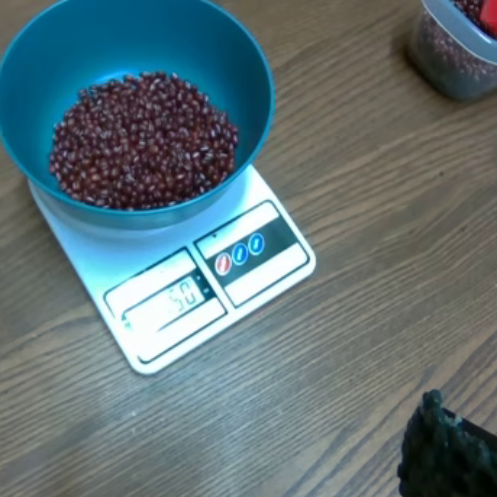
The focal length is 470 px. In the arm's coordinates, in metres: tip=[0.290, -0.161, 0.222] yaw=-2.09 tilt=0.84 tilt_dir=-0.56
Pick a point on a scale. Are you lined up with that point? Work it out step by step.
Scale: pixel (177, 278)
Spot straight below the gripper: (172, 442)
Gap right in the image ~ 0.002 m
Gap up in the image ~ 0.106 m
Image right, in the arm's axes = (cos(yaw), sin(yaw)) = (cos(-2.09), sin(-2.09)) = (-0.496, -0.868)
Image up, in the arm's axes = (-sin(yaw), cos(yaw)) = (0.868, -0.496)
Move = gap right * image right + gap up * image up = 0.002 * (-0.496, -0.868) + 0.106 * (0.868, -0.496) = (0.091, -0.054) m
New position = tip + move = (0.290, -0.161) + (0.091, -0.054) = (0.381, -0.215) m
Distance to move = sqrt(0.091**2 + (-0.054)**2) = 0.106 m
Lined up (within 0.02 m)? 0.106 >= 0.02, so no
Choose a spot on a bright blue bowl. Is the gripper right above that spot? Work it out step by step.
Bright blue bowl: pixel (96, 39)
Spot straight below the gripper: (172, 442)
Gap right in the image ~ -0.060 m
Gap up in the image ~ 0.263 m
Image right, in the arm's axes = (cos(yaw), sin(yaw)) = (cos(-2.09), sin(-2.09)) = (-0.496, -0.868)
Image up, in the arm's axes = (-sin(yaw), cos(yaw)) = (0.868, -0.496)
Move = gap right * image right + gap up * image up = -0.060 * (-0.496, -0.868) + 0.263 * (0.868, -0.496) = (0.258, -0.078) m
New position = tip + move = (0.290, -0.161) + (0.258, -0.078) = (0.548, -0.239) m
Distance to move = sqrt(0.258**2 + (-0.078)**2) = 0.270 m
Lined up (within 0.02 m)? 0.270 >= 0.02, so no
